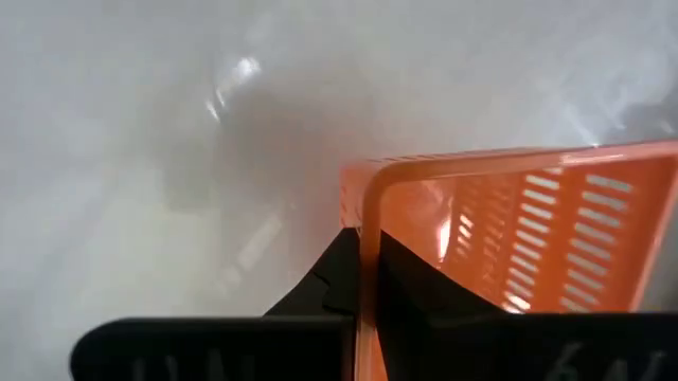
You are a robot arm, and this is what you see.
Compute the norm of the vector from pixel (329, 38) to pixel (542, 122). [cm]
Approx. 14.7cm.
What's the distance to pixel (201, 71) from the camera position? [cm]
Approx. 17.1cm.
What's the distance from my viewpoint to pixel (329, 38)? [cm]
Approx. 18.2cm.
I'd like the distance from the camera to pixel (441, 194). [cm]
Approx. 18.9cm.
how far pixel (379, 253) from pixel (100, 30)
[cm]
Approx. 16.6cm.
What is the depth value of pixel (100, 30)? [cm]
Approx. 15.8cm.
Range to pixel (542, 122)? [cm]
Approx. 22.2cm.
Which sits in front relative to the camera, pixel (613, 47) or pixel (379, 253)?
Pixel (379, 253).
